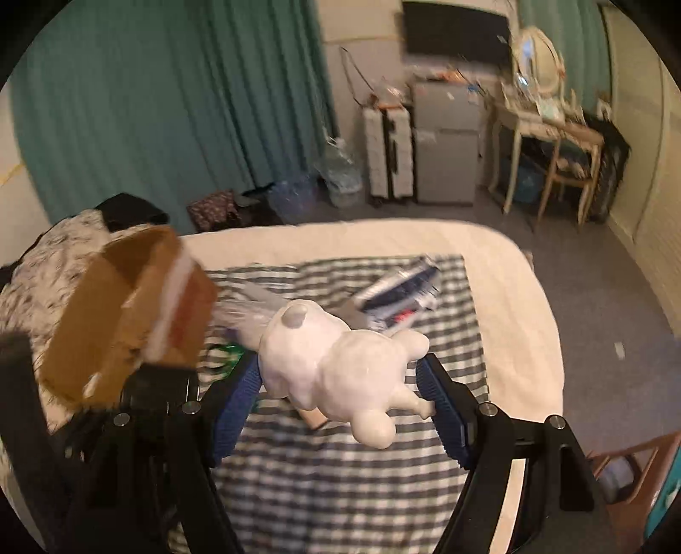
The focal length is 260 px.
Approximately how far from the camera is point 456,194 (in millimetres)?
1492

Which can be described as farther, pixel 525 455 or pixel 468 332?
pixel 468 332

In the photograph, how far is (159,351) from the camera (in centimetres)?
23.9

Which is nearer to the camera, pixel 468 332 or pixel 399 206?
pixel 468 332

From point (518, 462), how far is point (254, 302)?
0.375 m

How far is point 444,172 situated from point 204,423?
1658 mm

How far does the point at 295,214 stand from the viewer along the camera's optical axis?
1.672m

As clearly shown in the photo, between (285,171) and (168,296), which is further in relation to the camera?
(285,171)

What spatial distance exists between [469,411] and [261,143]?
2.255m

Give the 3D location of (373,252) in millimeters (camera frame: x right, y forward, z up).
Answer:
(52, 406, 54)

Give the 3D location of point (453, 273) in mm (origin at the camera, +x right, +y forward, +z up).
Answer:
(158, 344, 18)

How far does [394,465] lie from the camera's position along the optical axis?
0.684 feet

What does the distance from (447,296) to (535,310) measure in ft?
0.442

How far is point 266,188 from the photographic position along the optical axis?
2.142 m

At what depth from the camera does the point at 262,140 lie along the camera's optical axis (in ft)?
5.990

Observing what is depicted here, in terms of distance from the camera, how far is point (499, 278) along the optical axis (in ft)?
1.081

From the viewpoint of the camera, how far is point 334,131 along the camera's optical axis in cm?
168.4

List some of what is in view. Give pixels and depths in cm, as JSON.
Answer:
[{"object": "white toy animal", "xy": [341, 367], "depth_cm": 10.2}]
